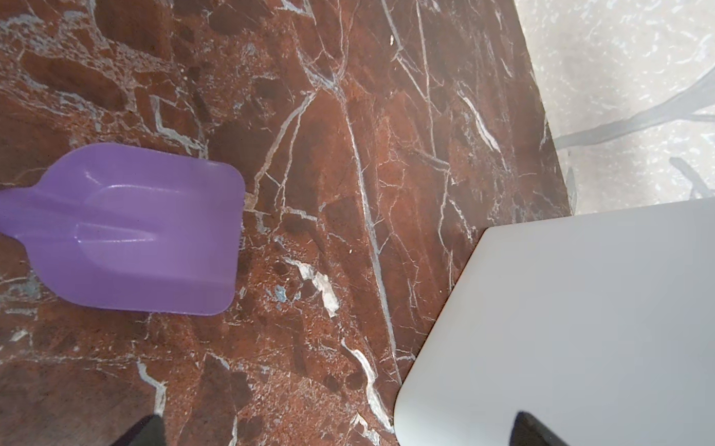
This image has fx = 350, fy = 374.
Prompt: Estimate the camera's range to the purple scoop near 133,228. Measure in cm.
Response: Estimated at 15.9 centimetres.

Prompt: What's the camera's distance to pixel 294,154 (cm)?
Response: 23.4 centimetres or so.

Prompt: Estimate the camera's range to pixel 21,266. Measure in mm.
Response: Roughly 136 millimetres from the viewpoint.

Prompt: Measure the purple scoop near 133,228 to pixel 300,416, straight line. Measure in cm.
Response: Straight line: 14.8 centimetres.

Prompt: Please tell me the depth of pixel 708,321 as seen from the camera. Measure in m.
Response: That's 0.204 metres.

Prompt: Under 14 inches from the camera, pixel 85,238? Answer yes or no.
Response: yes

